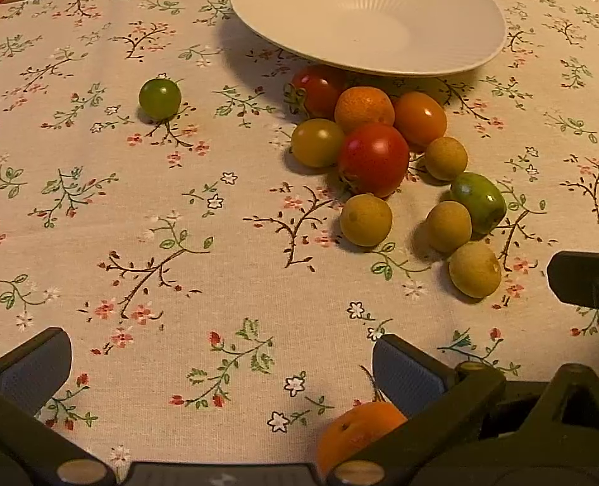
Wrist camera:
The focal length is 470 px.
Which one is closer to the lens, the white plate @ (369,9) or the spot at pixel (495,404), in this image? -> The closer one is the spot at pixel (495,404).
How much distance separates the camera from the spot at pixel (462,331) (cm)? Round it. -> 22 cm from the camera.
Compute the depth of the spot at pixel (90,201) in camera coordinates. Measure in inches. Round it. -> It's 10 in away.
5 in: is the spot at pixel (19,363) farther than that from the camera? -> No
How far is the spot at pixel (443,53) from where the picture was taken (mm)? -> Maybe 309 mm.
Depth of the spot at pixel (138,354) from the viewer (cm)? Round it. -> It's roughly 21 cm from the lens.
